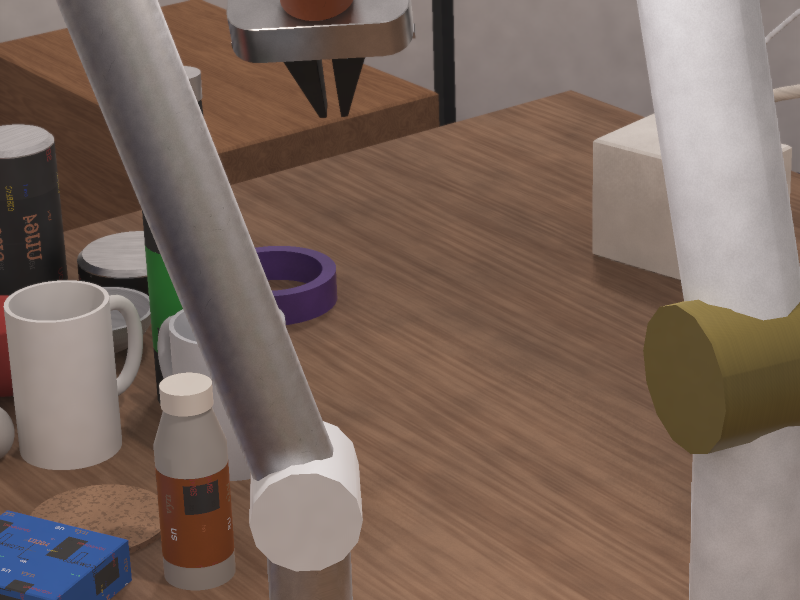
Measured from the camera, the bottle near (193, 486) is 128 cm away.
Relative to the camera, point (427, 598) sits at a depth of 129 cm.
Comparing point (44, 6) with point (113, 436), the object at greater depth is point (44, 6).
